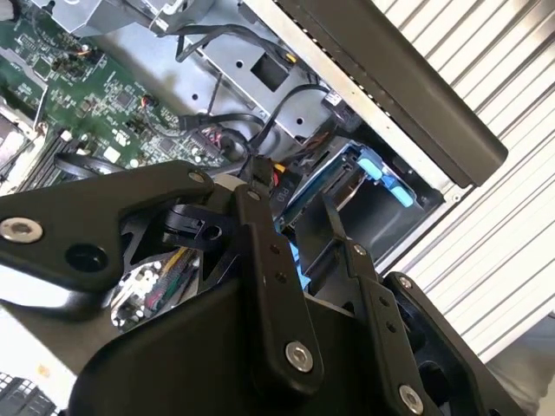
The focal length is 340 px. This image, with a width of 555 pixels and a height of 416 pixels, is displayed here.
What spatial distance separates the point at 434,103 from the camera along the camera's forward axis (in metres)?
0.192

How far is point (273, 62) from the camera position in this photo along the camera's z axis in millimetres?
254

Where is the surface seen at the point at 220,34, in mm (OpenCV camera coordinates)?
(-39, -120, 237)

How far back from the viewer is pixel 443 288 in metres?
0.407

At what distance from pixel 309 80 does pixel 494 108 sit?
230mm

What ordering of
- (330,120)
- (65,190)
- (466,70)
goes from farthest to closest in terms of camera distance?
(466,70), (330,120), (65,190)

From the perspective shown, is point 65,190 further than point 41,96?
No

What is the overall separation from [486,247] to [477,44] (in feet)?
0.720

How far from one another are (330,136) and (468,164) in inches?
3.92

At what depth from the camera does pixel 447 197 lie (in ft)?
0.678

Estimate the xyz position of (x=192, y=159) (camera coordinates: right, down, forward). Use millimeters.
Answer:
(-85, -48, 348)

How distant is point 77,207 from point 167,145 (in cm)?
28.5

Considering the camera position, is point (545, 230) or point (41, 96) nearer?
point (41, 96)

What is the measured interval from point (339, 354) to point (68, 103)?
1.183 feet

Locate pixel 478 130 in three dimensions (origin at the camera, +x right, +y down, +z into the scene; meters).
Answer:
(0.117, -0.045, 0.197)

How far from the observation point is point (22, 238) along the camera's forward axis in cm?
6.0

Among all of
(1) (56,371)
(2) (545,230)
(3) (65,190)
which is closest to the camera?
(1) (56,371)

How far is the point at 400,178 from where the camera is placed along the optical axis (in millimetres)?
217

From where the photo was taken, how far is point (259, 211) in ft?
0.360

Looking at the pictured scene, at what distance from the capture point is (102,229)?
0.234 ft

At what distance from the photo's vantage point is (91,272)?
0.063 metres

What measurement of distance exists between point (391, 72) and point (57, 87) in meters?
0.312

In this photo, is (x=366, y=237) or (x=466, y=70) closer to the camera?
(x=366, y=237)
